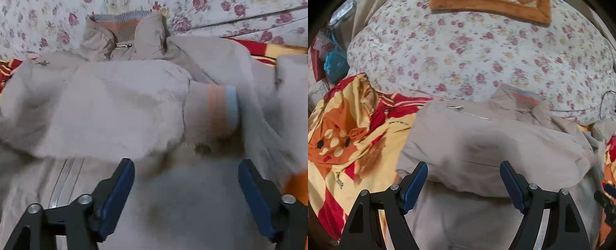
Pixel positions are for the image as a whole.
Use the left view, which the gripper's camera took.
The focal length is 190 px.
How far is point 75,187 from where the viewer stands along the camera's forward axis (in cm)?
17.3

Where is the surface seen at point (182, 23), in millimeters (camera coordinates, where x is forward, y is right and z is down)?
(280, 43, -166)

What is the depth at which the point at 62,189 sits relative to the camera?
0.174m

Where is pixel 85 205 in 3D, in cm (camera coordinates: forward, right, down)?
(7.6, -3.2, 3.6)

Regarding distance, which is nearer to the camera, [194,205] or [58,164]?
[194,205]

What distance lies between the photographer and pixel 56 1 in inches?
12.41

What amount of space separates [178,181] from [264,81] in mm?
166

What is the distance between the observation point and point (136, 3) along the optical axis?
0.914ft

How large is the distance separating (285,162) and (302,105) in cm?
6.4

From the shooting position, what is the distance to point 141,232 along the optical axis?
0.441 ft

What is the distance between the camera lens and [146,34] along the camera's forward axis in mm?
261

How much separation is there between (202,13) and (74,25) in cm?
25.4

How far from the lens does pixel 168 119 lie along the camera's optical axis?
0.159m

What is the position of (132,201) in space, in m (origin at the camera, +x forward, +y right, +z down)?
(0.152, -0.020, 0.065)

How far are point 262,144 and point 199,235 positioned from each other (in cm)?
8.7

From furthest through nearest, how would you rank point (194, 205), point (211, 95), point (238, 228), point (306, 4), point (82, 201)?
point (306, 4) → point (211, 95) → point (194, 205) → point (238, 228) → point (82, 201)

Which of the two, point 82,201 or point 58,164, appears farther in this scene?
point 58,164

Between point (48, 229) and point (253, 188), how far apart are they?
4.00 inches

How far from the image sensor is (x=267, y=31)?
9.74 inches

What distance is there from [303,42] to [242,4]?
135 millimetres

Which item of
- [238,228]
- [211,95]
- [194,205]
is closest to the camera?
[238,228]

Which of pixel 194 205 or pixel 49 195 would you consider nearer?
pixel 194 205

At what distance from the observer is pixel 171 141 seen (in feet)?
0.532
